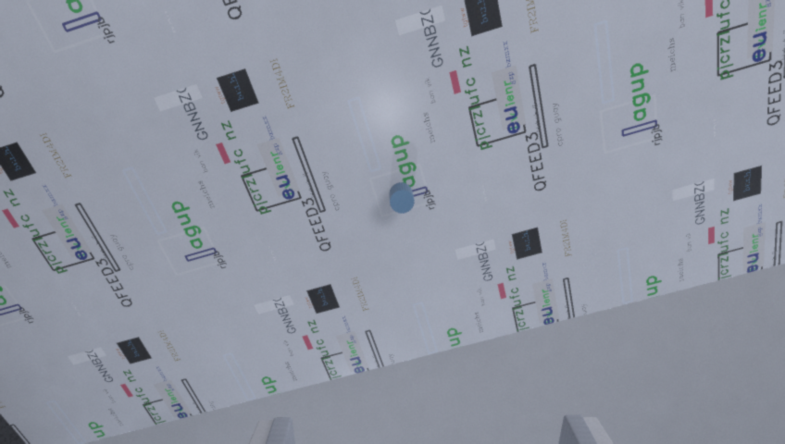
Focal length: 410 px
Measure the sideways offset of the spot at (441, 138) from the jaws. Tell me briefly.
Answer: Probably 1.4 inches to the right.
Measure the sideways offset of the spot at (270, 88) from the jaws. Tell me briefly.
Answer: Probably 4.5 inches to the left.
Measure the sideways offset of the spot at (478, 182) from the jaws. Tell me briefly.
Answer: Probably 2.9 inches to the right.
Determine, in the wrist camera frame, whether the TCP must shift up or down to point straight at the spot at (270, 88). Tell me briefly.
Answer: Direction: up.
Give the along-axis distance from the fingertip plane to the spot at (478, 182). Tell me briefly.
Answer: Roughly 11.3 inches ahead of the tips.
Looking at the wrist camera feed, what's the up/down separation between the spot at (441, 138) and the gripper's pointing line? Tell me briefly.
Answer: It's 1.6 inches up.
